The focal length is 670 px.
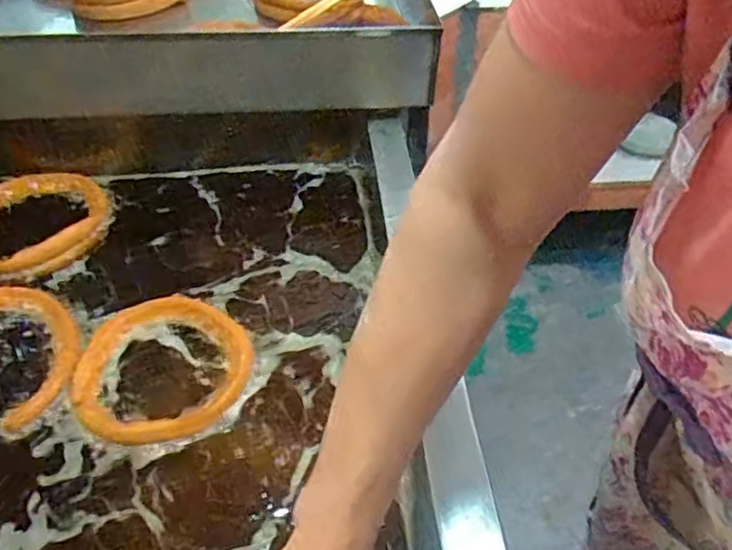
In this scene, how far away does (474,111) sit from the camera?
1.068 feet

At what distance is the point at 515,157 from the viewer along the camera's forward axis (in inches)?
13.02

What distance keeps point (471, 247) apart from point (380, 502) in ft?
0.487

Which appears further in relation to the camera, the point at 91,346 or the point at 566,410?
the point at 566,410

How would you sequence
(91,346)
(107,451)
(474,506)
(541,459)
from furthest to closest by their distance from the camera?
(541,459) > (91,346) > (107,451) > (474,506)

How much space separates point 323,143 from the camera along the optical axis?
871 millimetres

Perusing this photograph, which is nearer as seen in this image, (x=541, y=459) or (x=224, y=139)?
(x=224, y=139)

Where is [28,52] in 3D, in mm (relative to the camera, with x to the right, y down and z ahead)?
(-380, -250, 759)

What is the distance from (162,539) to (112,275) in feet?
1.082

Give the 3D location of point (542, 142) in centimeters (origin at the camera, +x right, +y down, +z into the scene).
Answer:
(8.6, -6.5, 32.5)

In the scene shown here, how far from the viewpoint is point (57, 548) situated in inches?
20.41

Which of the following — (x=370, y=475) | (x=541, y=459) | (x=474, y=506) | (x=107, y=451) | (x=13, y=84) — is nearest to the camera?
(x=370, y=475)

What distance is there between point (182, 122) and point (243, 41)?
133mm

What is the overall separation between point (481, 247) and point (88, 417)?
41.7 centimetres

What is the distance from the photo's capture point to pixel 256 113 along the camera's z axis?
816 mm

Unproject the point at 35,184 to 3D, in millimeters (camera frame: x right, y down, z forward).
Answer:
(-421, -115, 858)

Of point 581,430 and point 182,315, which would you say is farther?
point 581,430

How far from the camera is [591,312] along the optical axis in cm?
167.4

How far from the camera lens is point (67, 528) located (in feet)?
1.738

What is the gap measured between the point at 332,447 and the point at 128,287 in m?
0.450

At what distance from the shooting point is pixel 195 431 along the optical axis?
1.930ft

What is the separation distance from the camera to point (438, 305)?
0.355m

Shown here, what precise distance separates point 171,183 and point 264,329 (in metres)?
0.301
